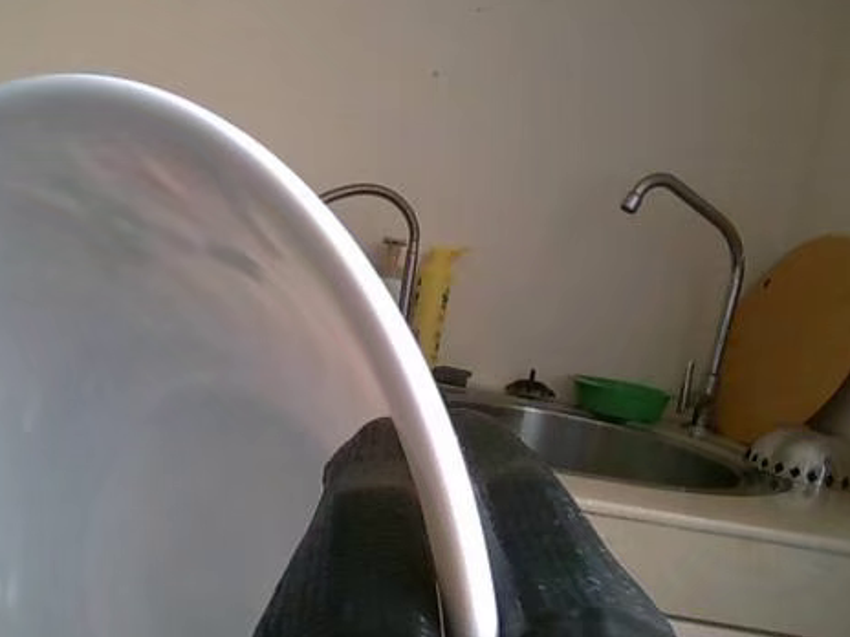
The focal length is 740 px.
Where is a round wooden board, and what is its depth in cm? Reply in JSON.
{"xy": [805, 339], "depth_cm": 90.8}
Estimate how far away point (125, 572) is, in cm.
13.5
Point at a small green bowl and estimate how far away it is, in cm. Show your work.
Pixel: (621, 398)
Edge pixels: (574, 394), (666, 408)
Span in pixels = sqrt((666 - 574)**2 + (408 - 394)**2) = 93 px
Physical span ~ 12.5 cm
Depth = focal length * physical span / span in pixels = 740 * 12.5 / 93 = 99.5 cm
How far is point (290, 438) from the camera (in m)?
0.117
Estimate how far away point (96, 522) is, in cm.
13.7
